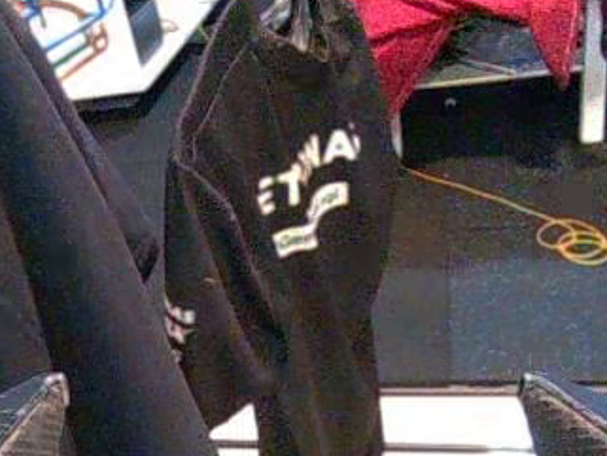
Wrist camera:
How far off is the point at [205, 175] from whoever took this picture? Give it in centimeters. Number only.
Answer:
59.2
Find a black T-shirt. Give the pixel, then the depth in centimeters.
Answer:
[286, 228], 66.4 centimeters
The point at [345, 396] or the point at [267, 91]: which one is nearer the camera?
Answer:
point at [267, 91]
